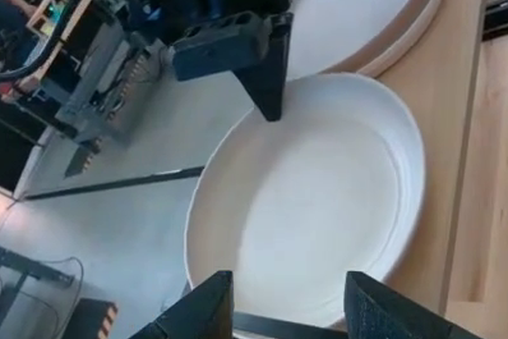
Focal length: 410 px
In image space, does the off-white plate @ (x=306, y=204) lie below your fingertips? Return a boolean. False.
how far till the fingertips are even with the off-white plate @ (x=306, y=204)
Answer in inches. I'd say 8.0 in.
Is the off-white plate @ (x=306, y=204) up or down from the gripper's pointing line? Move the gripper down.
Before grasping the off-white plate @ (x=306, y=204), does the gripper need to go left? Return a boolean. False
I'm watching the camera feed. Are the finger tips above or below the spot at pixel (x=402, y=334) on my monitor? In the image, the finger tips are above the spot at pixel (x=402, y=334).
